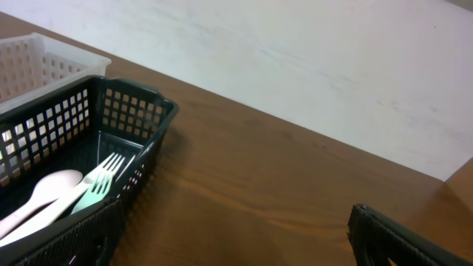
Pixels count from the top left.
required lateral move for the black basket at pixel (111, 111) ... Left.
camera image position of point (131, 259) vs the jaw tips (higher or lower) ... Lower.
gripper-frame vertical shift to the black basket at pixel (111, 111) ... Down 3.9 centimeters.
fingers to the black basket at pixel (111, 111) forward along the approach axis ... 23.8 centimeters.
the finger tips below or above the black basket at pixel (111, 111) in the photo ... Below.
